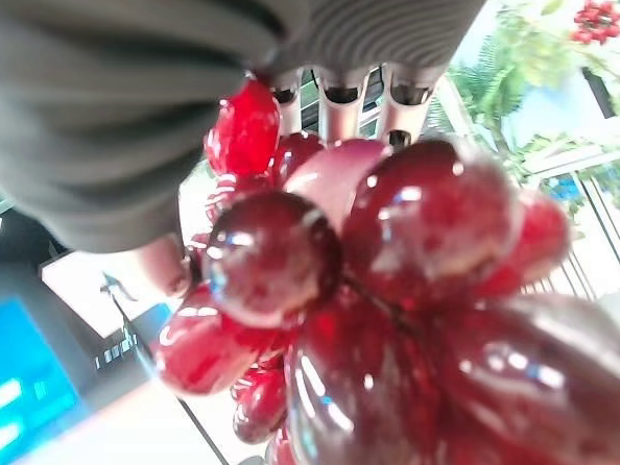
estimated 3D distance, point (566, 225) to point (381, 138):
0.081 m
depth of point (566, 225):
0.081 m
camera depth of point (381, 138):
0.146 m
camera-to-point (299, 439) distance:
0.063 m
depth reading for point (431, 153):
0.063 m
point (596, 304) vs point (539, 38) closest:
point (596, 304)
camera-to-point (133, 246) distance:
0.074 m
